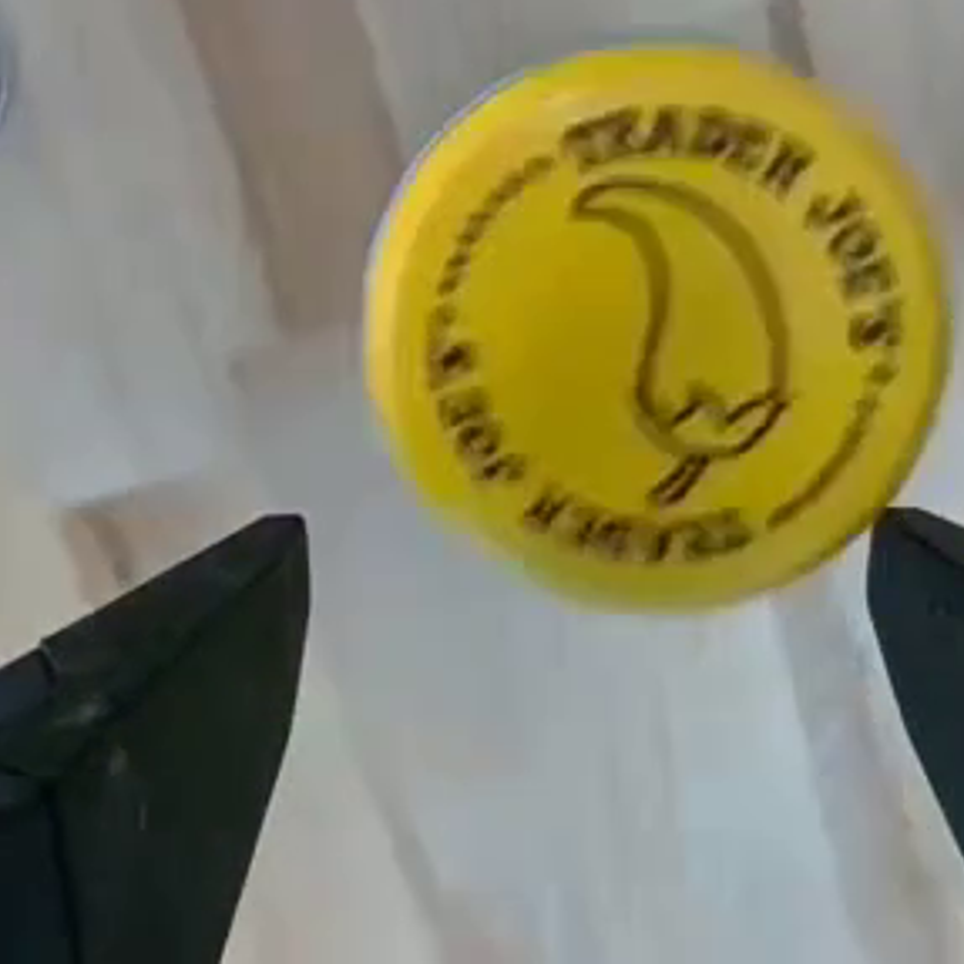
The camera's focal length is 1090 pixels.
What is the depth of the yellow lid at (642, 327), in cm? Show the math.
Physical span: about 4.8 cm
Endpoints: (367, 327), (945, 327)
Apparent span = 945 - 367 = 578 px
Distance from the camera = focal length * physical span / apparent span = 1090 * 4.8 / 578 = 9.1 cm
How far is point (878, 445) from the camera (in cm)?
9.2
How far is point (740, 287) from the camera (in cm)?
9.0
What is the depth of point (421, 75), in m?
0.190
